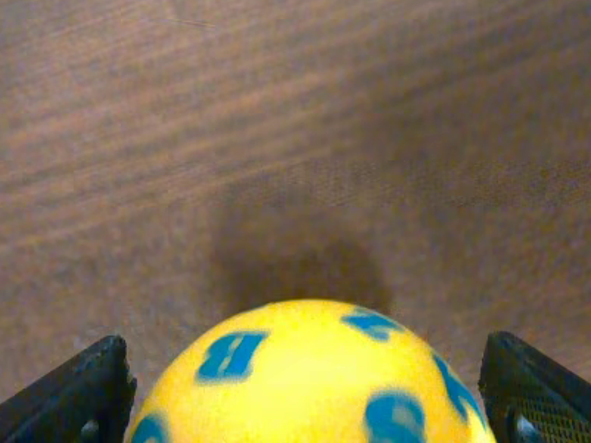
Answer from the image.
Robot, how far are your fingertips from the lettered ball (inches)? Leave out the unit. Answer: 0.9
